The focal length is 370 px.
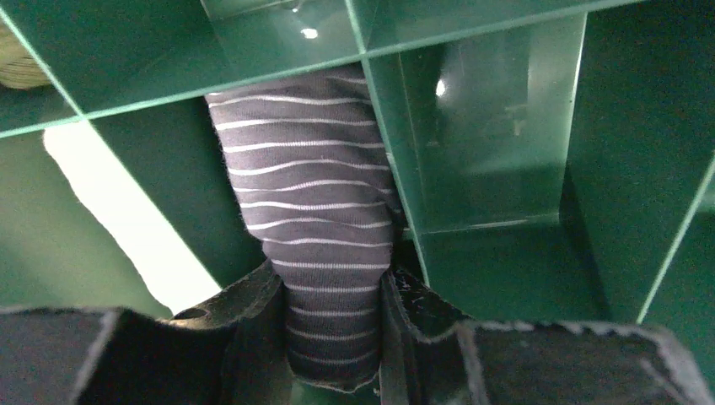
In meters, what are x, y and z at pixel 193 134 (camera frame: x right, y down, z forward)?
(-0.050, -0.021, 0.110)

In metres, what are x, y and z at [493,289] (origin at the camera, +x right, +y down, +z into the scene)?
(0.057, 0.035, 0.150)

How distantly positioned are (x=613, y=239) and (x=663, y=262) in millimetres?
26

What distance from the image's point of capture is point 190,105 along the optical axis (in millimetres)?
109

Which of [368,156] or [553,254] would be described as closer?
[368,156]

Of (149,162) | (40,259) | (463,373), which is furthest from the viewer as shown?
(40,259)

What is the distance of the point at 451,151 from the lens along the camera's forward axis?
149 millimetres

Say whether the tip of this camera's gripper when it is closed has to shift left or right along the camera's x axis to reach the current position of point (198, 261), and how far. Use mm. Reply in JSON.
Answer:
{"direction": "left", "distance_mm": 43}

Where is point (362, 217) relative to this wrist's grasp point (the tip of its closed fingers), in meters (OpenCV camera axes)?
(0.008, -0.014, -0.054)

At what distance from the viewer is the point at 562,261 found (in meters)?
0.149

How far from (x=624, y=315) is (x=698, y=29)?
0.079 m

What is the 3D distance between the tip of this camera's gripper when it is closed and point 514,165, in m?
0.079

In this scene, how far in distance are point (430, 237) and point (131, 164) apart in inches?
5.11

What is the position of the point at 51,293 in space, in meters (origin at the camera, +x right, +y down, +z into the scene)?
(-0.120, 0.035, 0.142)

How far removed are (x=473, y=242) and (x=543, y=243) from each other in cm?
2.9

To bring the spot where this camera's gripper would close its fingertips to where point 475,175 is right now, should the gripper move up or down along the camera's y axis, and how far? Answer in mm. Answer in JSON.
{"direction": "up", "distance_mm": 30}

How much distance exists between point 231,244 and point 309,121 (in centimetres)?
5.9

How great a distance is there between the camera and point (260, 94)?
0.287 feet

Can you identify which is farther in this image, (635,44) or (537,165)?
(537,165)

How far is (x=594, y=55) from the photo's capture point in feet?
0.360

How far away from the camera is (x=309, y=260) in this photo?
0.310 feet

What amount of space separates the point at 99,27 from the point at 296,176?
5.8cm

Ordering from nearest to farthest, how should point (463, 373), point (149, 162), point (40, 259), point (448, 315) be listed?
1. point (463, 373)
2. point (448, 315)
3. point (149, 162)
4. point (40, 259)

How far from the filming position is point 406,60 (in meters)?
0.127

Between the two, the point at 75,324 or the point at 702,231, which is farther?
the point at 702,231

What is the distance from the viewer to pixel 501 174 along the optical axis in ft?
0.505

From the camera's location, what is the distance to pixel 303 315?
0.074m
